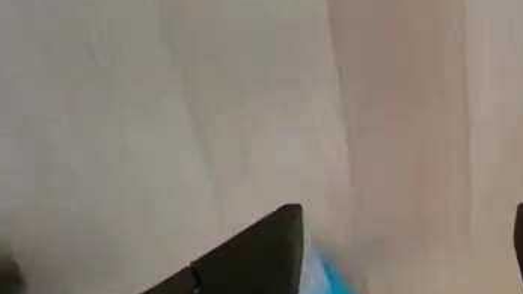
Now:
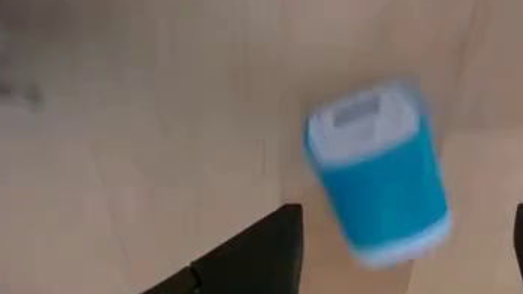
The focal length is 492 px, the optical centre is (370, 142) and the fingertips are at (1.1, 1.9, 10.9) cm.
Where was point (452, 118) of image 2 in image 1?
[365, 257]
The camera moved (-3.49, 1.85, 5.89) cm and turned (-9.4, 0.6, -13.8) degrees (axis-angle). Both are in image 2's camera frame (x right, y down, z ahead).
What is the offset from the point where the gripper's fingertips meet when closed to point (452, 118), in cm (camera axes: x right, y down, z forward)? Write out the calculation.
Match in image 1: (365, 257)
Lens distortion: small
Corrected for the turn = (365, 257) rotated by (9.4, -0.6, 13.8) degrees = (343, 170)
Shift in x = 343 - 452 = -109 px
Pixels from centre = 343 - 370 = -27 px
Depth = (focal length · move right - pixels from centre · move ahead) / shift = (492 · (-3.49) - (-27) · 5.89) / (-109) = (-1717.08 - (-159.03)) / (-109) = -1558.05 / (-109) = 14.3 cm
Right of the camera = (x - centre x) · depth / focal length = (452 - 370) · 14.3 / 492 = 2.4 cm
Down from the camera = (y - centre y) · depth / focal length = (118 - 142) · 14.3 / 492 = -0.7 cm
From the fingertips = (right, down, depth) - fingertips = (2.4, -0.7, 14.3) - (1.1, 1.9, 10.9) = (1.3, -2.6, 3.4) cm
Would the fingertips close on that exact spot? no
